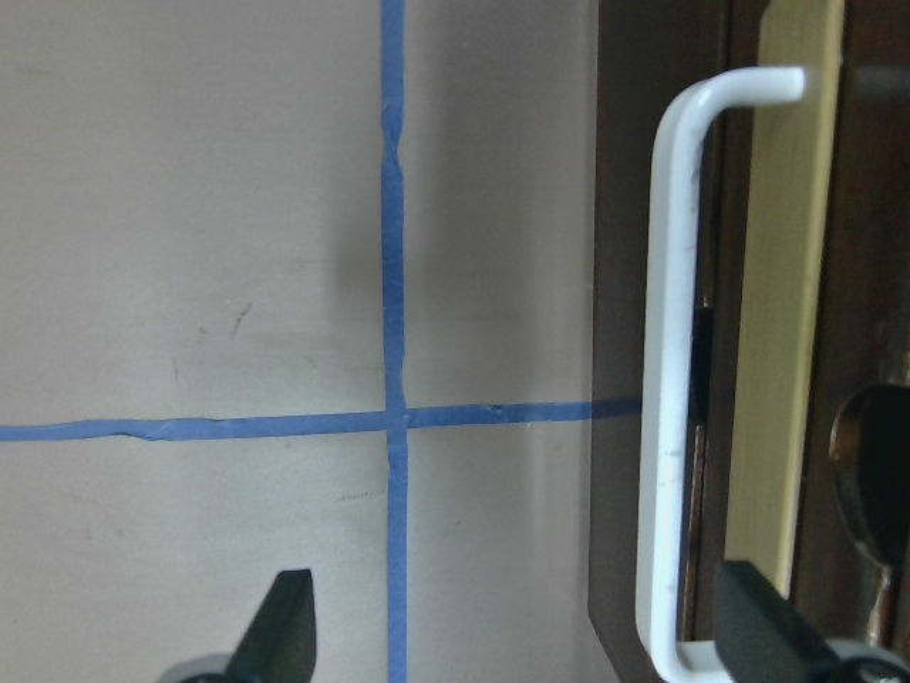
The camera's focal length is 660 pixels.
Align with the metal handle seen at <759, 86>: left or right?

right

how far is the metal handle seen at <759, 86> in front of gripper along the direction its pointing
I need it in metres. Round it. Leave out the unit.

0.01

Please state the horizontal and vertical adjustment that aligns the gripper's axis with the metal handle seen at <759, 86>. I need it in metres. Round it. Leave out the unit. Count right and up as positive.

[0.06, 0.12]

